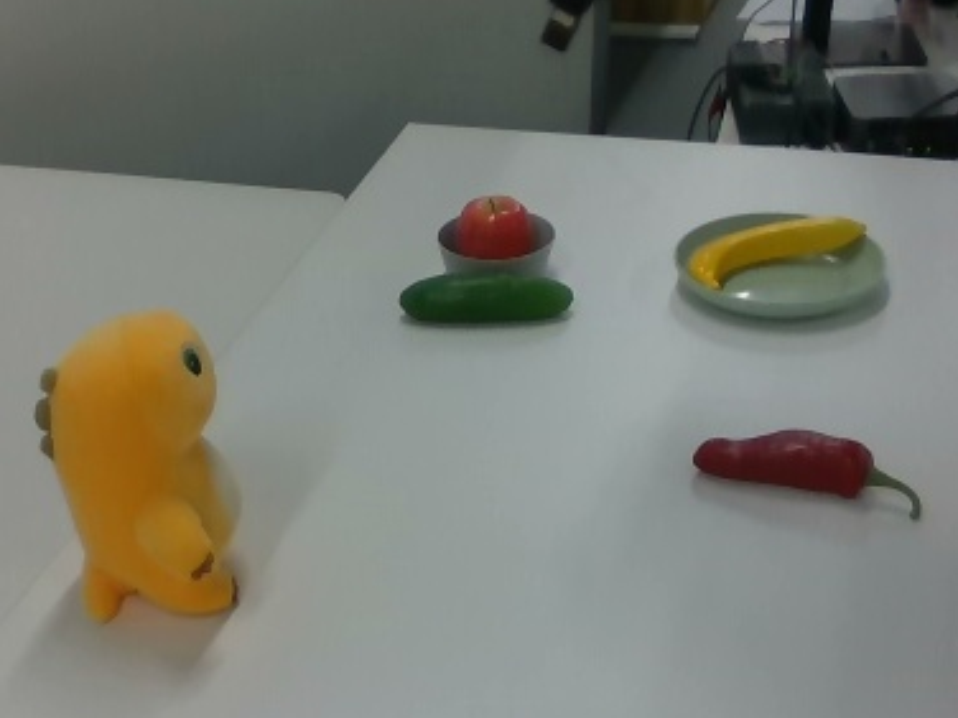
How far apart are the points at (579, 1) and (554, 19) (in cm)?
4.0
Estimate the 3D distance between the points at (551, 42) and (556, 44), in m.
0.004
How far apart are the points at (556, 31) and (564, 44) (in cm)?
1.5
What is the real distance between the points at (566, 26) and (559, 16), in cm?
0.9
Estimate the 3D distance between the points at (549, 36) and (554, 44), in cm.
0.7
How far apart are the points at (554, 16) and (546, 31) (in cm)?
2.0
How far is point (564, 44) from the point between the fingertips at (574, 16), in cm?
5.1
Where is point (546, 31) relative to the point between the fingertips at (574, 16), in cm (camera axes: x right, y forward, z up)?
-2.7, -3.6, -2.4
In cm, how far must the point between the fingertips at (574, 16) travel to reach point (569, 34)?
5.3
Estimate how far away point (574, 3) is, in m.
1.126
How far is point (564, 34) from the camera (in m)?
1.162
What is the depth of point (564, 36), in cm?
116.5
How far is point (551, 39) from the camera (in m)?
1.170
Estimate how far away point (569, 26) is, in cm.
115.9
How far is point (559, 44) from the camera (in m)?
1.170
